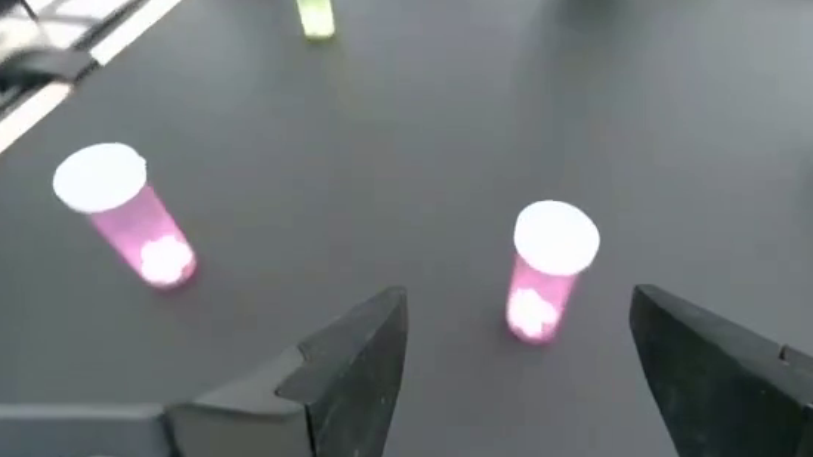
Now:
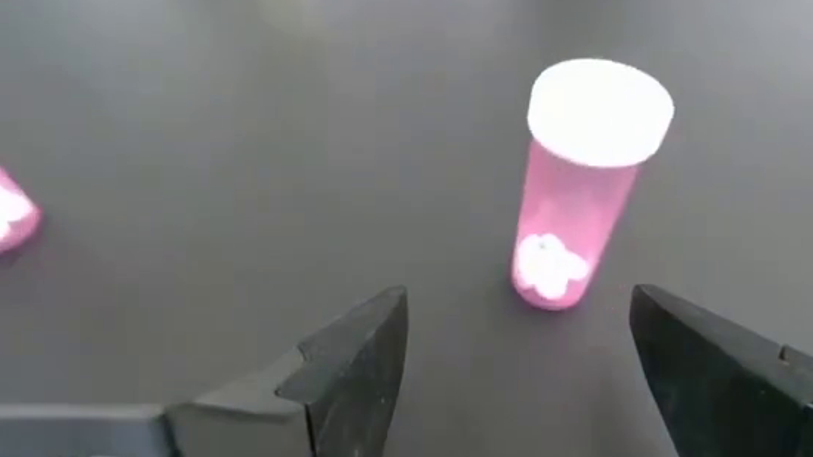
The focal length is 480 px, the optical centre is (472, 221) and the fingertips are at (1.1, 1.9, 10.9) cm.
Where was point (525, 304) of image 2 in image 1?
[515, 339]
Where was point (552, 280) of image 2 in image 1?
[531, 323]
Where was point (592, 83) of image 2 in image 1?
[553, 220]
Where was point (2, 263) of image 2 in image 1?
[174, 295]
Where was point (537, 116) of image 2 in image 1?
[520, 238]
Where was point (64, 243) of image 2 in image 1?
[212, 280]
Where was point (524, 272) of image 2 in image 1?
[513, 316]
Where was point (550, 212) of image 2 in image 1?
[531, 277]
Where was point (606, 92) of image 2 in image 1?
[561, 227]
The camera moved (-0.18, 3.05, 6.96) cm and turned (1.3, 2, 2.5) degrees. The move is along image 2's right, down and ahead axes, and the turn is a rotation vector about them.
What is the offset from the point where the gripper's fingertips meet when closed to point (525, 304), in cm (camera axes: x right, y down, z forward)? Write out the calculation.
Match in image 1: (515, 339)
Lens distortion: small
Corrected for the turn = (515, 339) rotated by (-1.3, -2, -2.5) degrees = (504, 349)
Shift in y = 349 − 304 = 45 px
Pixels from centre = 349 − 221 = 128 px
Depth = (focal length × move down − pixels from centre × move ahead) / shift = (480 × 3.05 − 128 × 6.96) / 45 = (1464 − 890.88) / 45 = 573.12 / 45 = 12.7 cm
Right of the camera = (x − centre x) × depth / focal length = (525 − 472) × 12.7 / 480 = 1.4 cm
Down from the camera = (y − centre y) × depth / focal length = (304 − 221) × 12.7 / 480 = 2.2 cm
From the fingertips = (right, down, depth) − fingertips = (1.4, 2.2, 12.7) − (1.1, 1.9, 10.9) = (0.3, 0.3, 1.8) cm
Is that point where the fingertips would close? maybe
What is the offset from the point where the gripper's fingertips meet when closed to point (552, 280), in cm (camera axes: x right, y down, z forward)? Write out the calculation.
Match in image 1: (531, 323)
Lens distortion: small
Corrected for the turn = (531, 323) rotated by (-1.3, -2, -2.5) degrees = (519, 332)
Shift in y = 332 − 280 = 52 px
Pixels from centre = 332 − 221 = 111 px
Depth = (focal length × move down − pixels from centre × move ahead) / shift = (480 × 3.05 − 111 × 6.96) / 52 = (1464 − 772.56) / 52 = 691.44 / 52 = 13.3 cm
Right of the camera = (x − centre x) × depth / focal length = (552 − 472) × 13.3 / 480 = 2.2 cm
Down from the camera = (y − centre y) × depth / focal length = (280 − 221) × 13.3 / 480 = 1.6 cm
From the fingertips = (right, down, depth) − fingertips = (2.2, 1.6, 13.3) − (1.1, 1.9, 10.9) = (1.1, -0.3, 2.4) cm
Is that point where the fingertips would close? no
